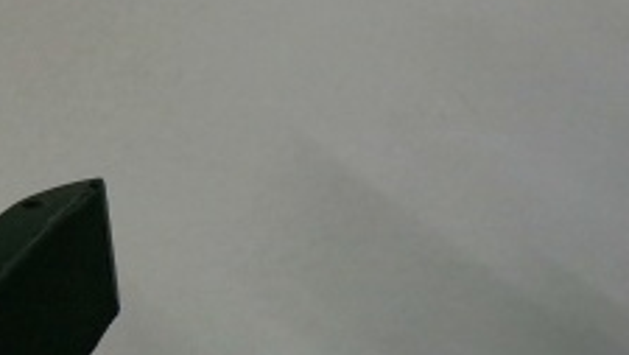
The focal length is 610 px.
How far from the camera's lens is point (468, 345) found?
12.8cm

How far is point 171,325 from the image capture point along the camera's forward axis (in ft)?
0.476

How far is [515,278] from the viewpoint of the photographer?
5.19 inches

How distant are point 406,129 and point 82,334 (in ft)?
0.311

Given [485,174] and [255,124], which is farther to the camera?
[255,124]

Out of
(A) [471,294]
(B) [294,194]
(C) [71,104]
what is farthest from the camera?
(C) [71,104]

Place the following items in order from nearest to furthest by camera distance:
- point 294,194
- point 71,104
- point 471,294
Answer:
point 471,294 → point 294,194 → point 71,104

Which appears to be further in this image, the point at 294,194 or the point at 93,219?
the point at 294,194

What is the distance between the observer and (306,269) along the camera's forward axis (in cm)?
14.4

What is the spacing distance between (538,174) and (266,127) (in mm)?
71

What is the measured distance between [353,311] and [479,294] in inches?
1.10

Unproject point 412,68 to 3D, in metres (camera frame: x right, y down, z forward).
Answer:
(0.027, -0.030, 0.163)

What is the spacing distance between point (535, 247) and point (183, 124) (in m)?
0.099

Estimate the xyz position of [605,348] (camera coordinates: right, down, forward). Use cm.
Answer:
(5.9, 3.5, 12.1)

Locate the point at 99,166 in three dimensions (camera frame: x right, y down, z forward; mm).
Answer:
(-59, -3, 172)

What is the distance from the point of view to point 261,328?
14.0 centimetres

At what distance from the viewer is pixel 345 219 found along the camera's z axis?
14.8 centimetres

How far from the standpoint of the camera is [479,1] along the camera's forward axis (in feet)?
0.553

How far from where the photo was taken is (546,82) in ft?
0.499

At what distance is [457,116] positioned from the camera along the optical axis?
6.04 inches

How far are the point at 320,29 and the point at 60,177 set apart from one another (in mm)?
84

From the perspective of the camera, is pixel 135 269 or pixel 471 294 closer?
pixel 471 294

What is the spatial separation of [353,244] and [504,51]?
66 mm
